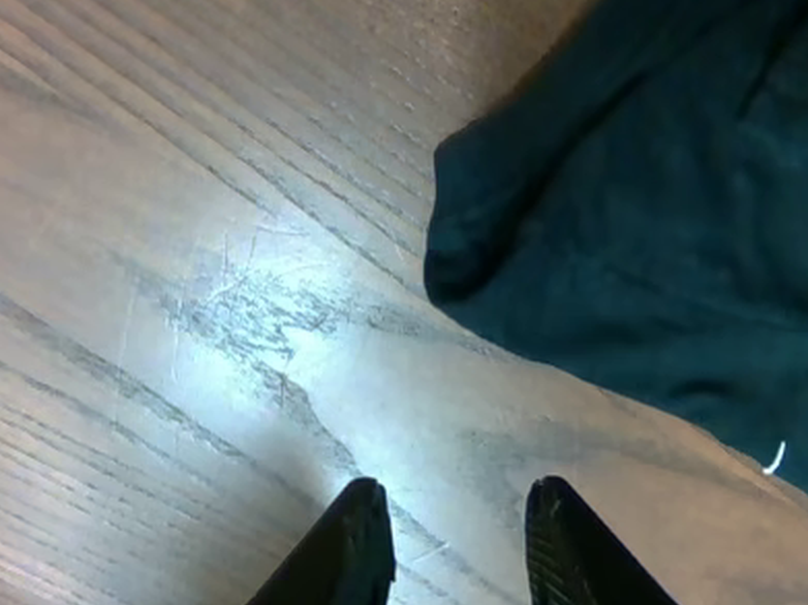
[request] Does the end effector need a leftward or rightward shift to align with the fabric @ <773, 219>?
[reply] right
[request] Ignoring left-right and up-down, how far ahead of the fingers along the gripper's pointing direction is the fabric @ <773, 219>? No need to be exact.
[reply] about 120 mm
